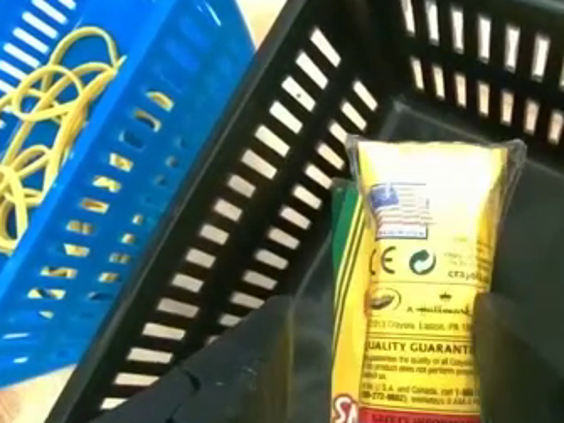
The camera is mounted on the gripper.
Query: Estimate depth: the yellow packet seen at <421, 321>.
A. 5.3 centimetres
B. 10.7 centimetres
Result: B
Query: i need the depth for the spot at <101, 369>
A. 19.1 centimetres
B. 27.7 centimetres
C. 9.1 centimetres
D. 13.2 centimetres
Result: D
Query: The spot at <297, 0> is how far from the camera?
A. 4.4 centimetres
B. 7.6 centimetres
C. 13.1 centimetres
D. 2.5 centimetres
Result: C
Query: Depth to the spot at <396, 51>, please.
A. 14.8 centimetres
B. 8.2 centimetres
Result: A
Query: Estimate the camera's range to the spot at <7, 14>.
A. 21.8 centimetres
B. 42.1 centimetres
Result: A
Query: What's the distance to the spot at <271, 81> from the camera position?
A. 6.1 centimetres
B. 13.2 centimetres
Result: B
Query: What's the camera depth reading for the spot at <5, 329>?
A. 5.3 centimetres
B. 7.4 centimetres
C. 14.7 centimetres
D. 10.4 centimetres
Result: C
Query: the camera and the spot at <319, 361> less than 10 centimetres apart?
A. Yes
B. No
Result: B
